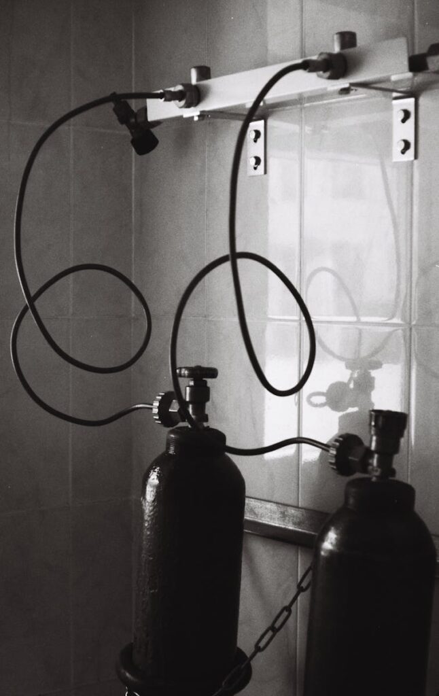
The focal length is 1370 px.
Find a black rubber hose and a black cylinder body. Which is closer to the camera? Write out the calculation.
Black rubber hose: at (238, 291), depth ≈ 171.8 cm
Black cylinder body: at (188, 563), depth ≈ 198.5 cm
Depths: 171.8 < 198.5
Closer: black rubber hose
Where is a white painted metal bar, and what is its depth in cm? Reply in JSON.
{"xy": [293, 83], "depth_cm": 197.4}
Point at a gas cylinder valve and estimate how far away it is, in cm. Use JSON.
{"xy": [376, 450], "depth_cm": 184.7}
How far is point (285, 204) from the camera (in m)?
2.191
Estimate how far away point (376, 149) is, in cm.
203.6
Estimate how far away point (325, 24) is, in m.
2.111
